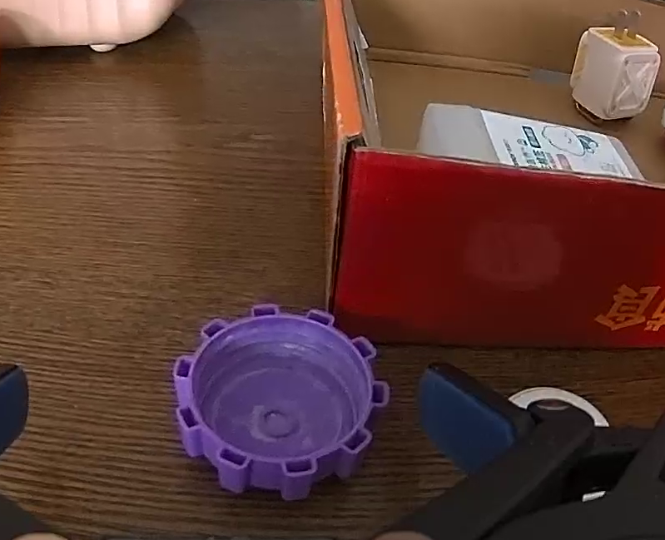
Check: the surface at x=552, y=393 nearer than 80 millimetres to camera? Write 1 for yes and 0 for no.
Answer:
0
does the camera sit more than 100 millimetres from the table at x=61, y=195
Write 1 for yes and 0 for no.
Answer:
1
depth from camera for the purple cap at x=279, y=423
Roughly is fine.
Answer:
167 millimetres.
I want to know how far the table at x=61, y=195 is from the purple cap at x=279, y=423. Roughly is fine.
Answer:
145 millimetres.
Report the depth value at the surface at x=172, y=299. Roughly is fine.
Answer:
207 millimetres.
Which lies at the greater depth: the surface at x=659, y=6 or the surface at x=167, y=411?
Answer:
The surface at x=659, y=6.
